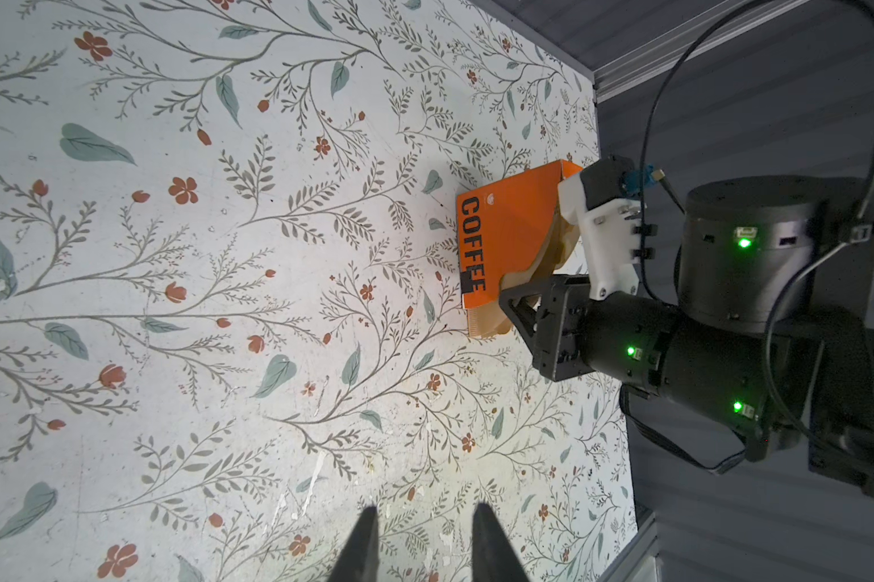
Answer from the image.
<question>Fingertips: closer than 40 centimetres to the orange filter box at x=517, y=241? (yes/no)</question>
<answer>Yes.</answer>
